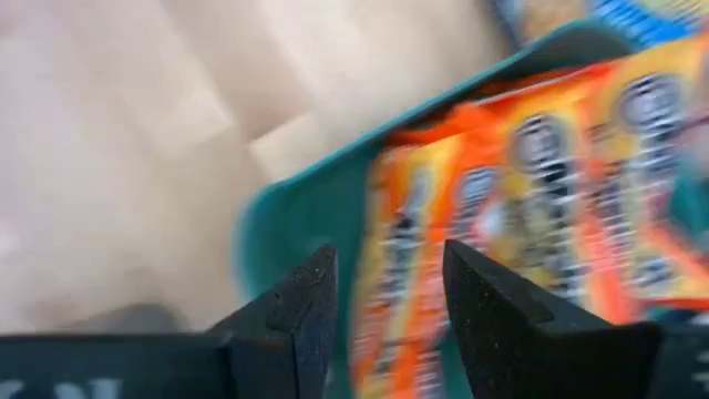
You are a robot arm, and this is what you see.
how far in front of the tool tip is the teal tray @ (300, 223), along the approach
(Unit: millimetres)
About 111 millimetres
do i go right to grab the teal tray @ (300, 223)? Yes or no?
No
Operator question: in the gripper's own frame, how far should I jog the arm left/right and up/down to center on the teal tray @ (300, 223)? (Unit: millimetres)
44 millimetres to the left, 38 millimetres down
